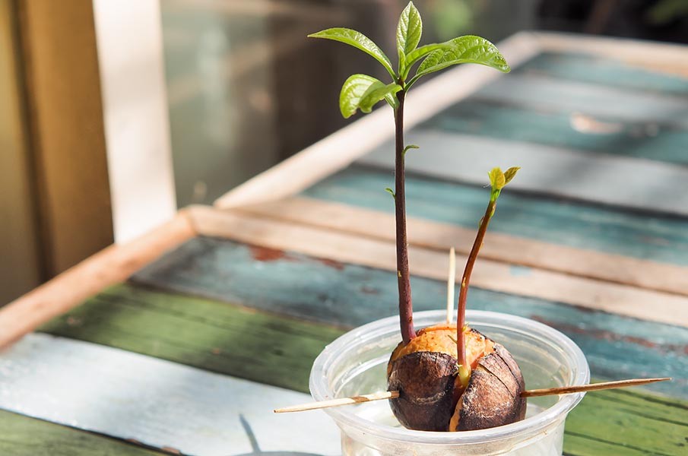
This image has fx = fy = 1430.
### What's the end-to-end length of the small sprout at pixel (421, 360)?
0.13 metres

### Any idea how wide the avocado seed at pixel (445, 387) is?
0.04 metres

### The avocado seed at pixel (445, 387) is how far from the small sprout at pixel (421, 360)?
0.01 metres

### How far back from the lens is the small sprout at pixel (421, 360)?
0.45 metres

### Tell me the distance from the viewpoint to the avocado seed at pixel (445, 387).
0.44 metres

